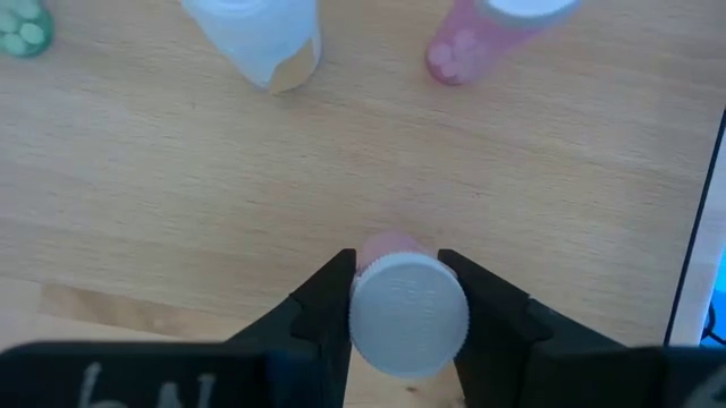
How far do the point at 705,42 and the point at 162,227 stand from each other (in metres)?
0.228

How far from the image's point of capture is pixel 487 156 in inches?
5.72

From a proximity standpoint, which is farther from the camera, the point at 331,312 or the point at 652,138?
the point at 652,138

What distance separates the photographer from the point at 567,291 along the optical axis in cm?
15.0

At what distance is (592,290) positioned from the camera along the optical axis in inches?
5.95

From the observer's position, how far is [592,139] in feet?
0.483

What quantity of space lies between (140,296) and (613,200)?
0.194 m

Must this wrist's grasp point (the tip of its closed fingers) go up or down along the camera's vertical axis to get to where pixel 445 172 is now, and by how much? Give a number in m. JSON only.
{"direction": "up", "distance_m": 0.030}

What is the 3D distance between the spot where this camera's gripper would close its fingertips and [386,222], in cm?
3.7

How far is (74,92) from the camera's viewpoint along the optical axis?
136 millimetres

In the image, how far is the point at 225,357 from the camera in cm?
3.3

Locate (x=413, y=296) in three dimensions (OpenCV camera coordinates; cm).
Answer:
(1.1, 1.9, 7.4)

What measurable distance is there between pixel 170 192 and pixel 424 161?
0.099 meters

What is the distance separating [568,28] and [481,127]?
2.06 inches

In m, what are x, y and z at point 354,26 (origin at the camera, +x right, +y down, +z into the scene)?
(-0.003, -0.067, 0.139)

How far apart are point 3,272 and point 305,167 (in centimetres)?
12.2

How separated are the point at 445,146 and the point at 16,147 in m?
0.163

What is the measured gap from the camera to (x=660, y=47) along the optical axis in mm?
146

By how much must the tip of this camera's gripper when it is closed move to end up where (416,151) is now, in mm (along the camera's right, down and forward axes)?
(11, -38, 35)

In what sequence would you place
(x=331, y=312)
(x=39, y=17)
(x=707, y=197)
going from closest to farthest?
(x=331, y=312) < (x=39, y=17) < (x=707, y=197)

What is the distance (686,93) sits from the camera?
0.486 feet

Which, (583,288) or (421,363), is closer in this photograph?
(421,363)

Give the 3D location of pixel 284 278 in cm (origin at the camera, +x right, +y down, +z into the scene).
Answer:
(-3.1, 3.0, 14.4)

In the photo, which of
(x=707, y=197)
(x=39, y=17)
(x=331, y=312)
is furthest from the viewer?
(x=707, y=197)

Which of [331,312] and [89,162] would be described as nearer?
[331,312]

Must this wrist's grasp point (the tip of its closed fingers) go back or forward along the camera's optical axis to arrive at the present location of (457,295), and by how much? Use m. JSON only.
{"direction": "back", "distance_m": 0.034}

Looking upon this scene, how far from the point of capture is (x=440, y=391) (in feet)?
0.492
